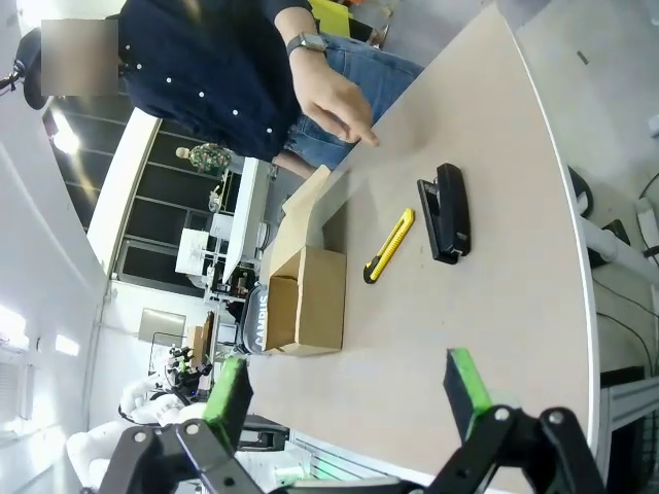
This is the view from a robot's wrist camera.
Query: Tell me the distance from the viewpoint to the knife at [388, 246]. Tell me briefly.
Result: Depth: 0.55 m.
Query: What is the true 3D distance from pixel [41, 231] to the knife at [388, 246]? Tell me briefly.
Result: It's about 3.56 m.
Query: Could you estimate how far pixel [104, 118] is from the camera? Tell me briefly.
Result: 4.86 m, roughly.
Query: I want to know how far pixel [42, 341] is from pixel [228, 341]. Tell me briefly.
Result: That's roughly 3.01 m.
Query: When you look at this picture and think about how far things are from the camera, which would you say is nearer, pixel [301, 54] or pixel [389, 37]? Tell me briefly.
Result: Pixel [301, 54] is closest.
Query: Report the depth value at pixel [228, 341]. Tell me briefly.
Result: Its depth is about 5.62 m.
Query: does pixel [290, 252] exceed 0.6 m in distance from the camera
Yes or no?
Result: yes
Query: Looking at this photo, what's the depth of pixel [42, 341]? Tell me briefly.
Result: It's about 2.98 m away.
